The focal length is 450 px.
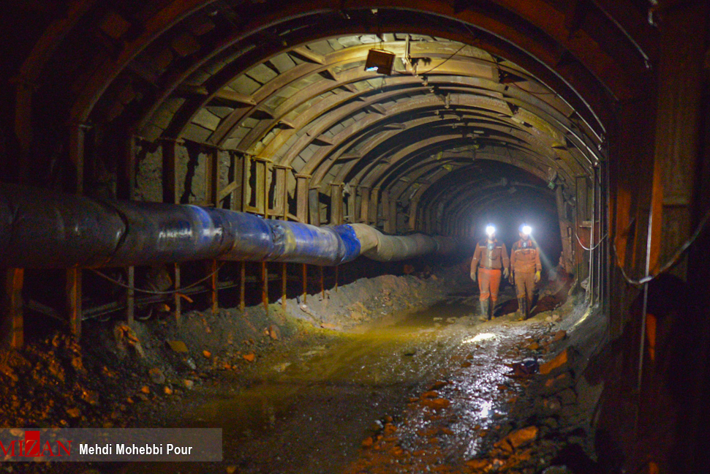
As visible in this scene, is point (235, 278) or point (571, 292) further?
point (571, 292)

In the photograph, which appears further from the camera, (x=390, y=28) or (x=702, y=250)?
(x=390, y=28)

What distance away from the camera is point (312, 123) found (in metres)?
9.12

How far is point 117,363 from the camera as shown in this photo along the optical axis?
5242 millimetres

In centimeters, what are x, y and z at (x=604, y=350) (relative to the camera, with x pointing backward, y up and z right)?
(-435, -109, 240)

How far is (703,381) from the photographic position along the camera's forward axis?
2.23 metres

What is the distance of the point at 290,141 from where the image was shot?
9.23 metres

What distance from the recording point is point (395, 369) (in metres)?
6.13

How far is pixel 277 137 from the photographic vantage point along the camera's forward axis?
8792 mm

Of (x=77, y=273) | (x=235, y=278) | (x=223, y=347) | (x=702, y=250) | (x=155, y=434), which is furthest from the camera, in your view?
(x=235, y=278)

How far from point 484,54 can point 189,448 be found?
19.2 ft

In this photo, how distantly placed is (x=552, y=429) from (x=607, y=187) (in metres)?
2.63

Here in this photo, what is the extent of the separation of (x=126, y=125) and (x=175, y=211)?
162 centimetres

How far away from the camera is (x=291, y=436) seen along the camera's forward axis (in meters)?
4.17

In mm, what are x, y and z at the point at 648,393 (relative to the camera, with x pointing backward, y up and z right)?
(-2507, -867, 1620)

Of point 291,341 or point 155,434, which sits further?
point 291,341

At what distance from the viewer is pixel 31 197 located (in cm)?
376

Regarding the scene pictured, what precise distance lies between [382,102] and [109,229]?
6340mm

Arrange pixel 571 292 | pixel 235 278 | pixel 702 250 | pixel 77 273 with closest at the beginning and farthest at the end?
1. pixel 702 250
2. pixel 77 273
3. pixel 235 278
4. pixel 571 292

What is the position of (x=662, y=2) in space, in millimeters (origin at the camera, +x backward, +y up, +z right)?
(-2327, 1203, 1580)

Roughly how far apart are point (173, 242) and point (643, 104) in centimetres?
472

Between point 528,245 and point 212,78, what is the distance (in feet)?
23.7

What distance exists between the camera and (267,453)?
152 inches
